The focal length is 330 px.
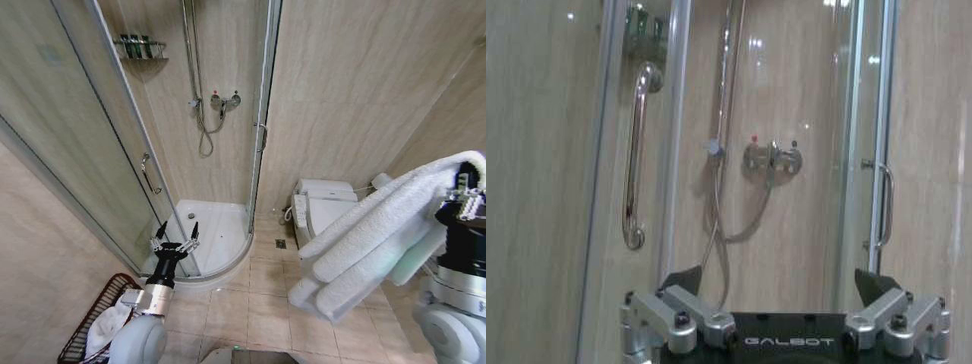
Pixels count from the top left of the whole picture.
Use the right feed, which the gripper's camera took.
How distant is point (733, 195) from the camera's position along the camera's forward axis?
1.134 meters

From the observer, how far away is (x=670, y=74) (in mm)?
406

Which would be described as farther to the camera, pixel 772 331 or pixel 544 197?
pixel 544 197

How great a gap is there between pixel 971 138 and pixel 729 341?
1286 millimetres

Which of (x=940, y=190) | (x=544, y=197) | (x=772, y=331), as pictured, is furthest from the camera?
(x=940, y=190)

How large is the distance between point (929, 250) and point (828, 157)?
426mm

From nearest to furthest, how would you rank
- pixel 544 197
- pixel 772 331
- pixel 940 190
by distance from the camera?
pixel 772 331 < pixel 544 197 < pixel 940 190

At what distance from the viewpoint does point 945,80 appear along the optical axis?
1.083 m

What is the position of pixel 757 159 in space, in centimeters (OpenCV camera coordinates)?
(10.7, -6.0, 112.6)

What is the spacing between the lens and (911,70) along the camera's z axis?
109.9cm

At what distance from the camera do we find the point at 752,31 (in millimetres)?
1156

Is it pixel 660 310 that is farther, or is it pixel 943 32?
pixel 943 32

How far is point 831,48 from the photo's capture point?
3.693ft

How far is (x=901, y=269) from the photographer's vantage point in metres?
1.060

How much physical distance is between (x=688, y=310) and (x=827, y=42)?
113.3cm

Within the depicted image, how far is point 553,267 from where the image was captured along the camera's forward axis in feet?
2.871

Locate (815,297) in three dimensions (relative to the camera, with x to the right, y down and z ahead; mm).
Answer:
(298, 294, 1078)

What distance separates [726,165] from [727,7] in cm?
43.3

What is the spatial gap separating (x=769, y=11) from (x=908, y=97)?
55.8 cm

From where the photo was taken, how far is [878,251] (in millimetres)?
706

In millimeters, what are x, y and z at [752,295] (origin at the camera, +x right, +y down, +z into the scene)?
(84, 289, 1105)

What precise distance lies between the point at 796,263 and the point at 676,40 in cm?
82.3
